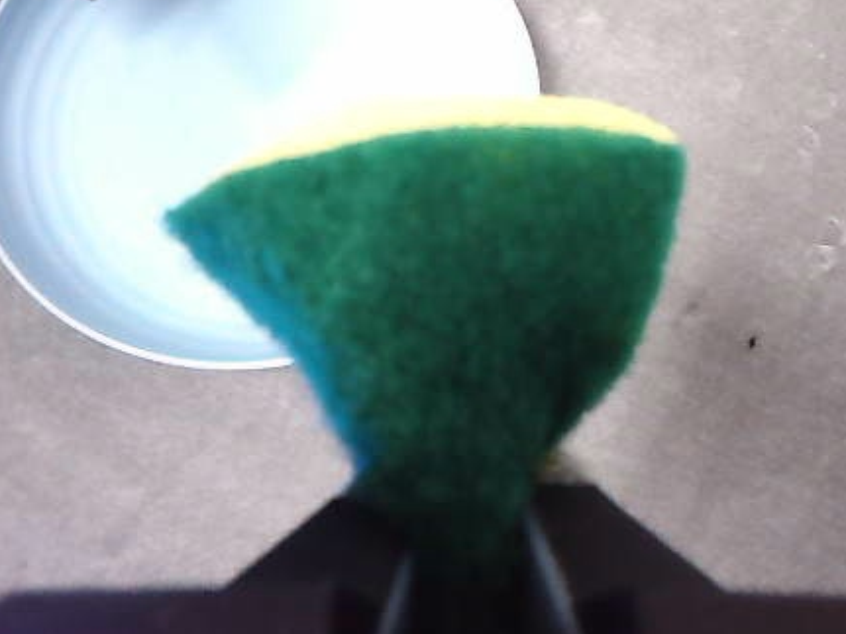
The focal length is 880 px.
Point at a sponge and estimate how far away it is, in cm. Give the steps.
Position in the image: (454, 260)
Edge pixels: (322, 401), (680, 149)
Size in the image = √((680 − 322)² + (401 − 149)²) = 438 px
Real size ≈ 4.8 cm
Depth = focal length × real size / size in the image = 880 × 4.8 / 438 = 9.6 cm
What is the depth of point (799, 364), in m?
0.32
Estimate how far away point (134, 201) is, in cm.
32.4
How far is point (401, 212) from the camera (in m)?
0.09
